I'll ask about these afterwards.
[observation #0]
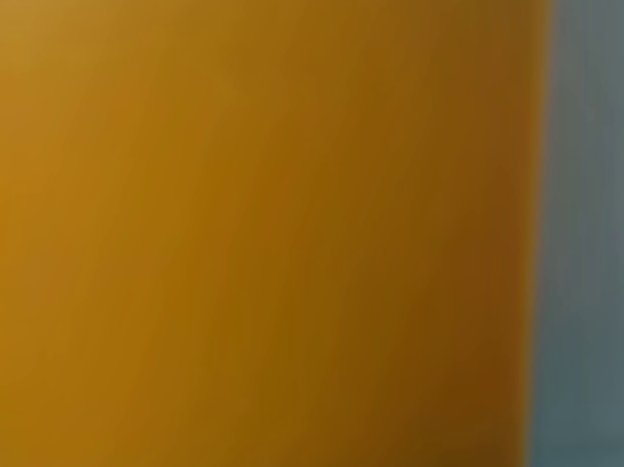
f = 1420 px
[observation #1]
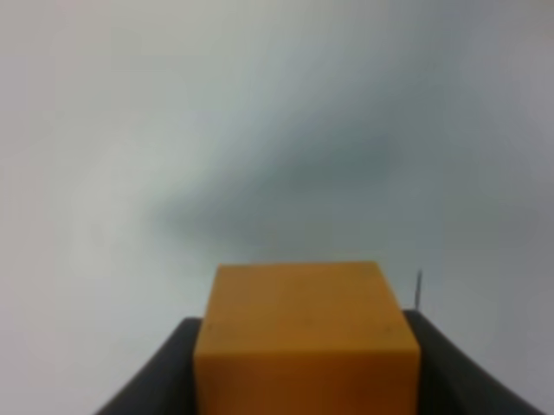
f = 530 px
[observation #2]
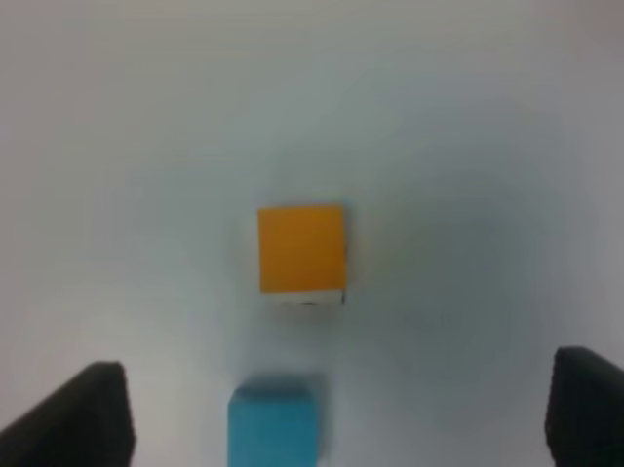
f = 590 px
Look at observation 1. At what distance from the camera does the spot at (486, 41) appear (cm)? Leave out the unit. 15.9
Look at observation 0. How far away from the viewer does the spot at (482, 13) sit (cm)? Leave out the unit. 7.9
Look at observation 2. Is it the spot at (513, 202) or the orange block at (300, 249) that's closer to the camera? orange block at (300, 249)
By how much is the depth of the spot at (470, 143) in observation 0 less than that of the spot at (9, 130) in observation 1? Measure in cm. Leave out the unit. 8.3
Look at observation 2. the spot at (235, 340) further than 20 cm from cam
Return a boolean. true
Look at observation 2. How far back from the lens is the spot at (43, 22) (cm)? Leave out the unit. 32.6
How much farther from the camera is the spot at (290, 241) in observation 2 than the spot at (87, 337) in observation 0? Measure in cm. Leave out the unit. 19.4
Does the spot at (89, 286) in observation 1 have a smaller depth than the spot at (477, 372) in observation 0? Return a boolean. false
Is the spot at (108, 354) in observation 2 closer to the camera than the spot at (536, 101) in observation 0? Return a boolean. false
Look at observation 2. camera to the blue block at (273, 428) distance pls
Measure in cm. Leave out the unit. 26.8
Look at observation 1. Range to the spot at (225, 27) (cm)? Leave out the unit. 15.6
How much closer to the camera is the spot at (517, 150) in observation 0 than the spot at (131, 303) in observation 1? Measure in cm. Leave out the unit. 9.7
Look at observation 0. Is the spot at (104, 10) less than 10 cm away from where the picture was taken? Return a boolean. true
